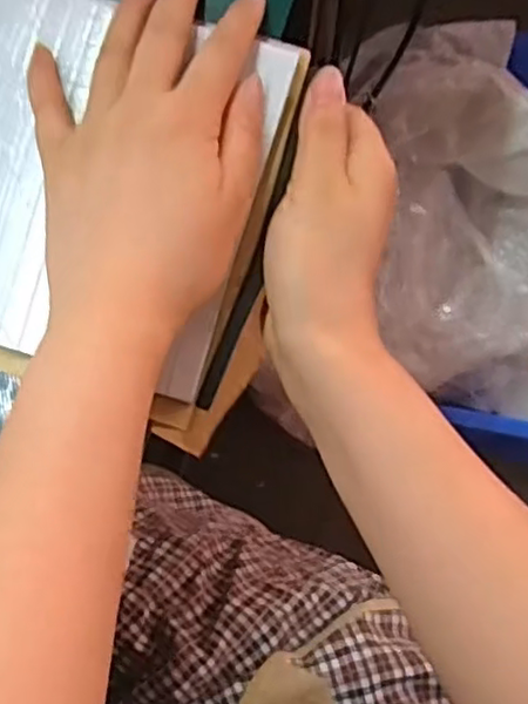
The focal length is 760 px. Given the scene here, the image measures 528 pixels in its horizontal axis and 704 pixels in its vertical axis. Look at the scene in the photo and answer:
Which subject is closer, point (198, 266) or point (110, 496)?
point (110, 496)

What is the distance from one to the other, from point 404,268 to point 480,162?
0.451 feet

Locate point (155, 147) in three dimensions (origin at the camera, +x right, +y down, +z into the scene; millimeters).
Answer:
(-41, -74, 291)

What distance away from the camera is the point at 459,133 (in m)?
0.785

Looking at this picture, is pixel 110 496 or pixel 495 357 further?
pixel 495 357

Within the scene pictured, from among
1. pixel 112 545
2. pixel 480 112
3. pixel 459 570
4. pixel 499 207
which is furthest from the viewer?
pixel 499 207

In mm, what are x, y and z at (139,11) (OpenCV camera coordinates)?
(-52, -136, 326)

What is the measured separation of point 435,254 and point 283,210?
49.7 cm

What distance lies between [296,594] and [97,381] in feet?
0.750

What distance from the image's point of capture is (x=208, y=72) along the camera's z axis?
309 mm

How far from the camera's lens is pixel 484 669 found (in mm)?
287

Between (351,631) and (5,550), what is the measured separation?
243 mm

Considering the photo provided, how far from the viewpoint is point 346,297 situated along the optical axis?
0.307 metres

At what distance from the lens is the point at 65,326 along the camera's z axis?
0.917 feet

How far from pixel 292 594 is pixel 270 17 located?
29.4 centimetres

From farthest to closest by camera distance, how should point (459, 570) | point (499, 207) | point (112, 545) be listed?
point (499, 207) → point (459, 570) → point (112, 545)

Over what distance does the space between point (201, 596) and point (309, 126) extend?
10.18 inches

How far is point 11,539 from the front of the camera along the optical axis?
0.227 metres

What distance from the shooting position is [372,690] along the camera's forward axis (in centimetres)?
39.1

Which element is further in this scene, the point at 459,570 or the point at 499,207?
the point at 499,207

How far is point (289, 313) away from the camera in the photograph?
309 mm

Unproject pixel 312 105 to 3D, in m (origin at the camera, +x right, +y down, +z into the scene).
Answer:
(0.018, -0.099, 0.335)

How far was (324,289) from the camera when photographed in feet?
1.001
